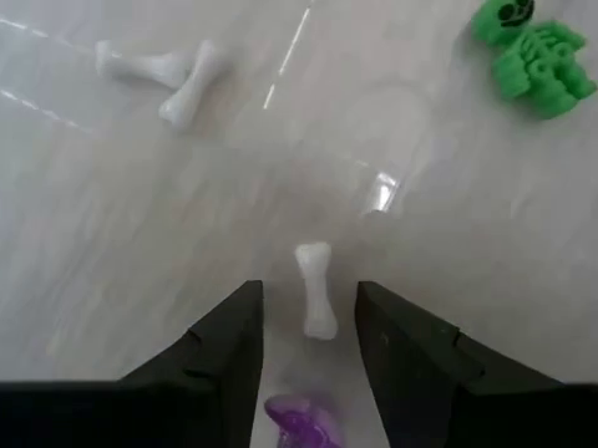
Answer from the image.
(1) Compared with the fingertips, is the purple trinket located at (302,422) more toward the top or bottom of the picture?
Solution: The purple trinket located at (302,422) is nearer the bottom of the picture than the fingertips.
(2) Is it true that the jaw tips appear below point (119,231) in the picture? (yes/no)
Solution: Yes.
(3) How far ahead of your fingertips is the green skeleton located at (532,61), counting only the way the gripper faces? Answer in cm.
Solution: Roughly 0.9 centimetres.
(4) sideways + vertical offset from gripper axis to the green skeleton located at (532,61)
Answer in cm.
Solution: The in-plane displacement from the gripper axis to the green skeleton located at (532,61) amounts to 5.3 centimetres to the right and 6.0 centimetres up.
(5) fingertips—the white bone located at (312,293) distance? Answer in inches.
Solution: The gap is 0.2 inches.
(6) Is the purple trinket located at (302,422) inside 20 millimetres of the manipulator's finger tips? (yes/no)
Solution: no
